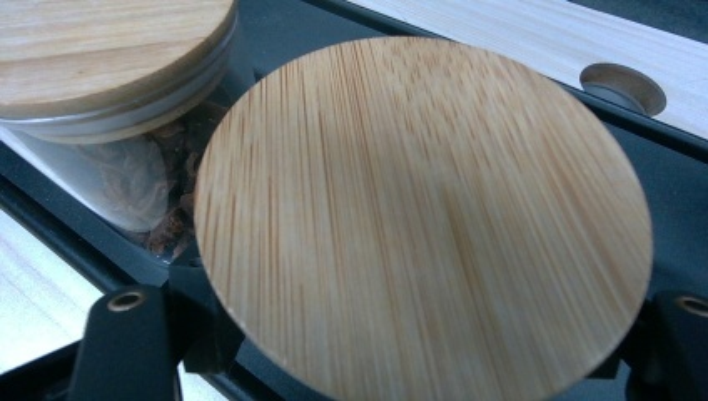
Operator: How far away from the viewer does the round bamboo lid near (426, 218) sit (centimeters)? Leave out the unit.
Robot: 6.8
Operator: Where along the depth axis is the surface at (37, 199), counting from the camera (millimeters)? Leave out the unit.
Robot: 152
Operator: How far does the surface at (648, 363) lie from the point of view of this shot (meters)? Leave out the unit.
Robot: 0.069
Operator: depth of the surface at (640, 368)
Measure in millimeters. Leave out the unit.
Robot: 71
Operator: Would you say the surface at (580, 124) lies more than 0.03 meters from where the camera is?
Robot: Yes
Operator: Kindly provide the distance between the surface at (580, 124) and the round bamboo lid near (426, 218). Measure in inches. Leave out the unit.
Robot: 1.7
